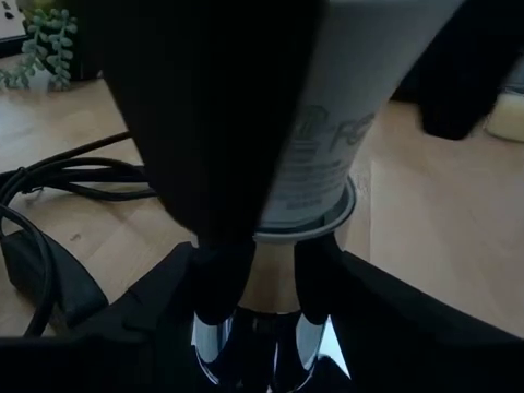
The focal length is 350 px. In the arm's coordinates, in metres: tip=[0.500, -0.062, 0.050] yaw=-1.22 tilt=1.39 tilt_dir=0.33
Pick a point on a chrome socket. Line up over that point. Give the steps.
Chrome socket: at (261, 320)
Where the gripper would land: (240, 360)
Offset right in the image ≈ -0.002 m
Offset up in the image ≈ -0.022 m, ignoring height (the point only appears above the landing spot because of the viewpoint)
Image right, in the arm's axes = (cos(yaw), sin(yaw)) = (cos(-1.22), sin(-1.22)) = (0.344, -0.939)
Image up, in the arm's axes = (-sin(yaw), cos(yaw)) = (0.939, 0.344)
Move = offset right × image right + offset up × image up = -0.002 × (0.344, -0.939) + (-0.022) × (0.939, 0.344) = (-0.021, -0.006) m
Goal = tip + move = (0.500, -0.062) + (-0.021, -0.006) = (0.479, -0.068) m
Distance to move = √((-0.021)² + (-0.006)²) = 0.022 m
Lined up before the move (within 0.02 m)? 0.022 ≥ 0.02, so no
